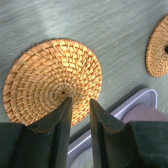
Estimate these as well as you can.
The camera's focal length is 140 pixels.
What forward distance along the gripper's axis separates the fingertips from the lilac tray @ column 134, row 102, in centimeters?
3.8 centimetres.
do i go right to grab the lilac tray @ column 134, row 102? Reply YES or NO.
YES.
